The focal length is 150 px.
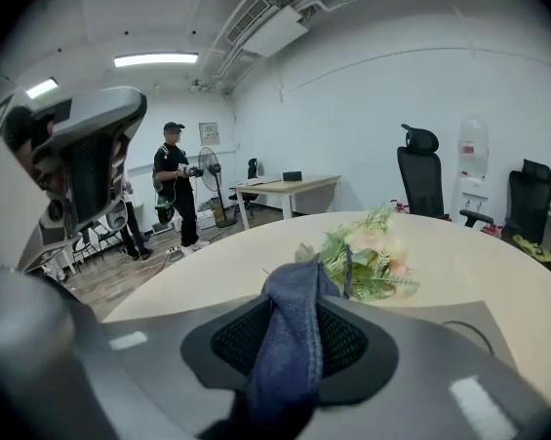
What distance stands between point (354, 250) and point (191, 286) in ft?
0.979

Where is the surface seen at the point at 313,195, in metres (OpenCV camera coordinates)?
(0.589, -0.391, 2.222)

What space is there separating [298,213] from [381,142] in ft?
5.597

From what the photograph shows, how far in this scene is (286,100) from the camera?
2021mm

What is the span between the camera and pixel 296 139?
2.138 metres

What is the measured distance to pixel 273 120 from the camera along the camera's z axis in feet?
7.770

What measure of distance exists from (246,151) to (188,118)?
1.560 metres

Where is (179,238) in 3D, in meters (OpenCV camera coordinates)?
(-1.808, 0.333, 2.549)

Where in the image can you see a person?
[177, 183]

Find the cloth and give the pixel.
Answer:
[295, 338]

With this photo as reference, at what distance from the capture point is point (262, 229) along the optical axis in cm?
47.9

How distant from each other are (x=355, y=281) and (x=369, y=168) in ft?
5.774

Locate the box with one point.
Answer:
[480, 325]

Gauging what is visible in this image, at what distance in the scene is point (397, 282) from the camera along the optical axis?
150 millimetres

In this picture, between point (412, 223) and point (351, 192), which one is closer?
point (412, 223)

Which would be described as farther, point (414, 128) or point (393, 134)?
point (393, 134)

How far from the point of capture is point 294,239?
38.5 cm

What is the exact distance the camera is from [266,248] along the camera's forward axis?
363 millimetres

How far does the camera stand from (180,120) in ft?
8.690

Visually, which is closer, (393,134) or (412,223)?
(412,223)
